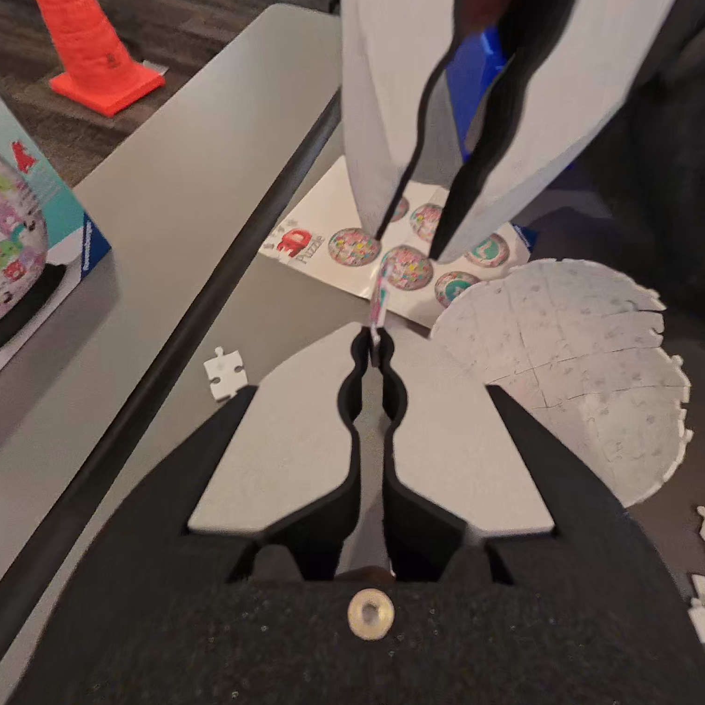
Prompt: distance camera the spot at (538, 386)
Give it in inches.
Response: 9.8 in

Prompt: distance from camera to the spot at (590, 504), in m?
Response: 0.064 m

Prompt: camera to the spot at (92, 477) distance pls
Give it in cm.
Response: 23.6 cm

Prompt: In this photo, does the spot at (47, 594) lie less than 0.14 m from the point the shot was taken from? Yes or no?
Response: No

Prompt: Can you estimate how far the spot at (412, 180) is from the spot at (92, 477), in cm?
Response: 35.4 cm

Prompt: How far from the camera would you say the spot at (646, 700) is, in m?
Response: 0.040 m

